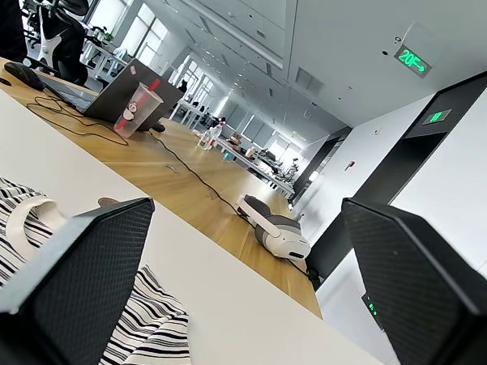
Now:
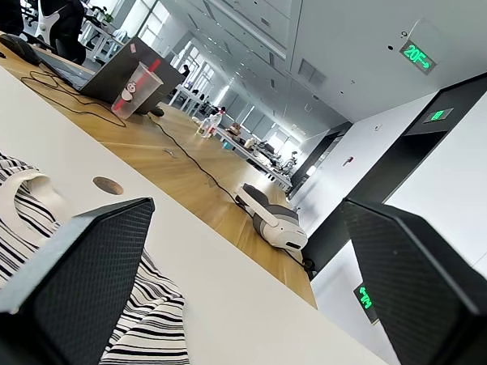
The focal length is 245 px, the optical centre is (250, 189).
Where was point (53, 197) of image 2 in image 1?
[60, 222]
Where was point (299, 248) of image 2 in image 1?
[302, 257]
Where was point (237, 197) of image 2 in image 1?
[239, 208]
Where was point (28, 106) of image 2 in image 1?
[34, 132]
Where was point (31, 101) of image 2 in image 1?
[36, 127]
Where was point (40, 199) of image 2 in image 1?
[48, 224]
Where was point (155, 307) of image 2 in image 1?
[160, 326]
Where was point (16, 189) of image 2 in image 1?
[25, 216]
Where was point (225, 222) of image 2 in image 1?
[227, 234]
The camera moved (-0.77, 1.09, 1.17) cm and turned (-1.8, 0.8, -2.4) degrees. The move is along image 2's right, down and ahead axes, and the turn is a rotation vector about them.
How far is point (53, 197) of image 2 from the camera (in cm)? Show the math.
In image 1: (60, 222)
Lens distortion: small
With the camera's turn undone = (60, 222) rotated by (1.8, -0.8, 2.4) degrees = (54, 206)
Disparity in y = 206 - 197 = 9 px, too small to triangulate
Depth ≈ 30.2 cm
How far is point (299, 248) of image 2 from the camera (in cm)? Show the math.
In image 1: (302, 257)
Lens distortion: small
With the camera's turn undone = (302, 257) rotated by (1.8, -0.8, 2.4) degrees = (295, 251)
Disparity in x = 295 - 299 = -4 px, too small to triangulate
Depth ≈ 69.3 cm
